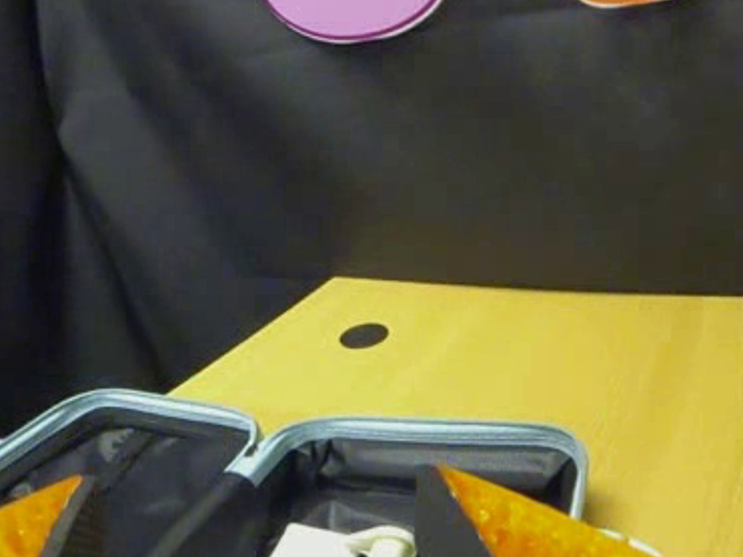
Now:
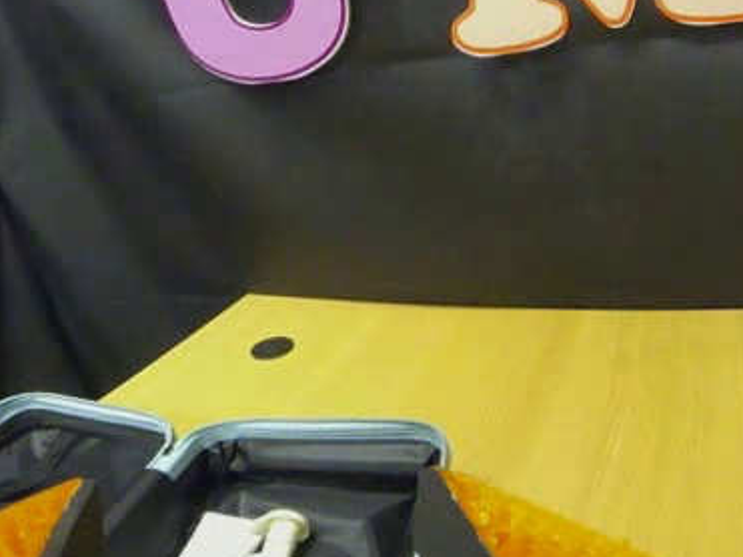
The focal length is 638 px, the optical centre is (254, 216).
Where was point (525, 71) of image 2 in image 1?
[651, 25]
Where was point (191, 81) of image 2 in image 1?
[275, 42]
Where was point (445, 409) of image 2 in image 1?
[562, 407]
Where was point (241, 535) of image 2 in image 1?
[333, 554]
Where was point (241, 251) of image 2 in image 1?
[330, 228]
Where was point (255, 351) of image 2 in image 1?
[344, 339]
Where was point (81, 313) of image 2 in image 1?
[154, 298]
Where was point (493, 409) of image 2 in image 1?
[616, 408]
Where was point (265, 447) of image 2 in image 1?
[364, 450]
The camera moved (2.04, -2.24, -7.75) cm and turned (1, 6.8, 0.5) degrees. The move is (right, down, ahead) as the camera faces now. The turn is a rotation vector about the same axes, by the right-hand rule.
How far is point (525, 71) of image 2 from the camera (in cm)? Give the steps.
Same point in image 1: (651, 25)
Lens distortion: too large to triangulate
Depth ≈ 60.2 cm
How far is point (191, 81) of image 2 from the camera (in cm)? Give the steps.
Same point in image 1: (275, 42)
Lens distortion: too large to triangulate
Depth ≈ 82.7 cm
